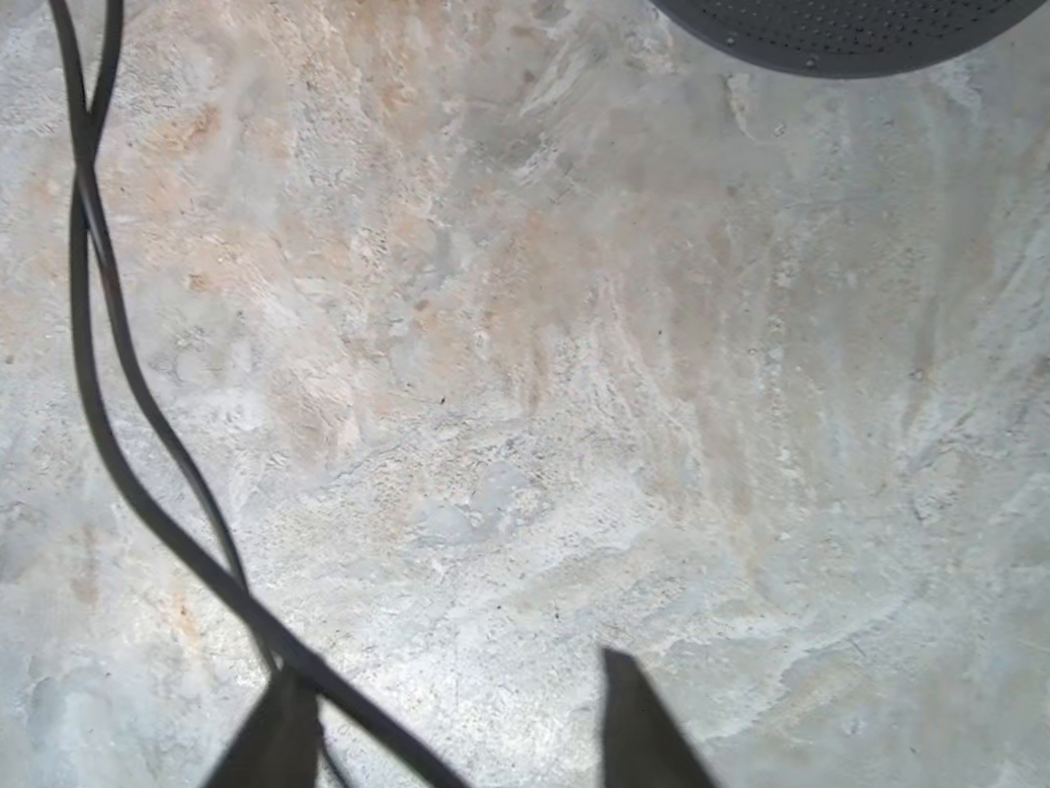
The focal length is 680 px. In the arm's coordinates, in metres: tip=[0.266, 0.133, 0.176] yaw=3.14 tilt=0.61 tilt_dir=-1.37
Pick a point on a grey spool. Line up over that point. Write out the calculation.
Grey spool: pixel (792, 16)
Going straight down, the gripper lands at: (509, 510)
Gap right in the picture: about 0.110 m
Gap up in the picture: about 0.172 m
Picture right, in the arm's axes = (cos(yaw), sin(yaw)) = (cos(3.14), sin(3.14)) = (-1.000, 0.002)
Picture up, in the arm's axes = (-sin(yaw), cos(yaw)) = (-0.002, -1.000)
Move = gap right * picture right + gap up * picture up = 0.110 * (-1.000, 0.002) + 0.172 * (-0.002, -1.000) = (-0.110, -0.172) m
Goal = tip + move = (0.266, 0.133) + (-0.110, -0.172) = (0.156, -0.039) m
Distance to move = sqrt((-0.110)^2 + (-0.172)^2) = 0.204 m
Lined up to begin with (within 0.02 m)? 0.204 >= 0.02, so no
